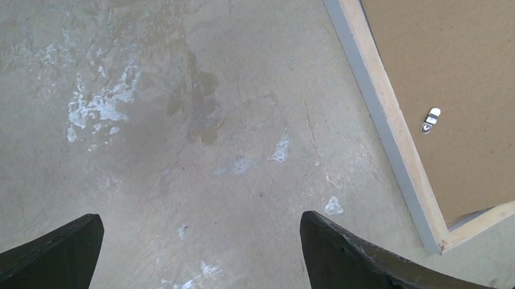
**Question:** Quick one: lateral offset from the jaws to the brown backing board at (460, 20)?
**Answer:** About 7.8 inches to the right, I think.

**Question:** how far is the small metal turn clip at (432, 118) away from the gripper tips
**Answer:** The gap is 9.3 inches.

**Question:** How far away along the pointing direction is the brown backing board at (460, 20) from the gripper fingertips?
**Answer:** It's 7.2 inches.

